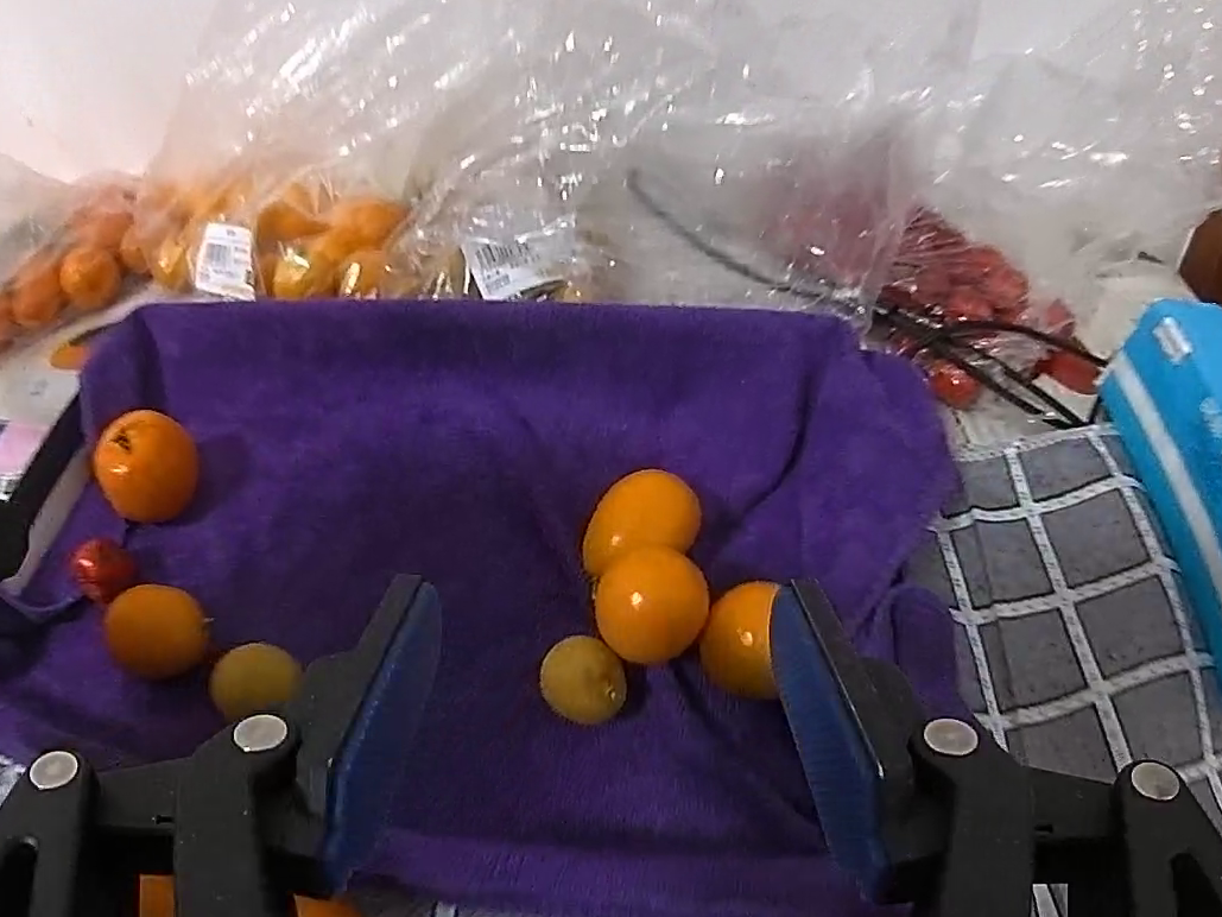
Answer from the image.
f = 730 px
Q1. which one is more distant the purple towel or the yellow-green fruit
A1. The purple towel.

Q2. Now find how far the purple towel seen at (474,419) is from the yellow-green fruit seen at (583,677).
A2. Approximately 12 centimetres.

